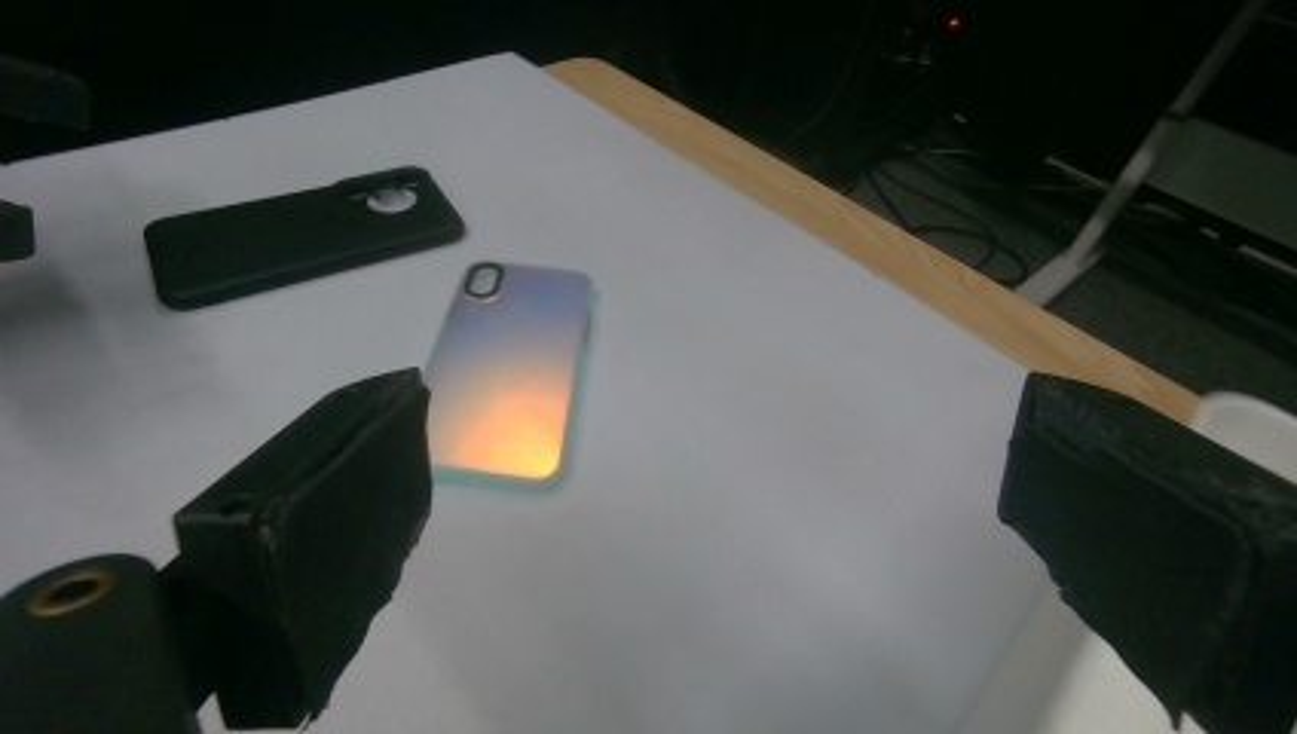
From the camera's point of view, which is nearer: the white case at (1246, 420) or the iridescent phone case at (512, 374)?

the white case

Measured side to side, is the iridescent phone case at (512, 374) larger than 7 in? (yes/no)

no

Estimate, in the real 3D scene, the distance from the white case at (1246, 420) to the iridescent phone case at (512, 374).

roughly 0.299 m

